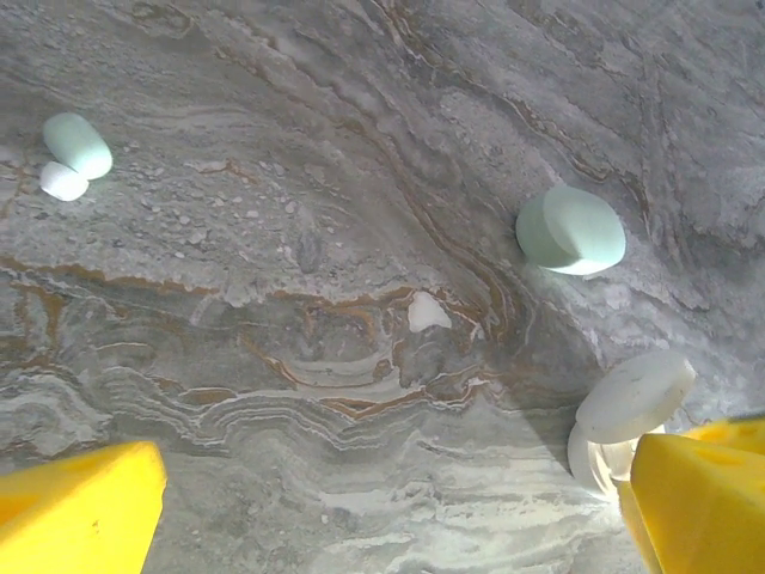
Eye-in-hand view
how much further does the gripper need to advance to be level with the closed pale oval case at pixel column 571, row 230
~0.148 m
Must the jaws be moved left so they line up with the closed pale oval case at pixel column 571, row 230? Reply YES or NO.
NO
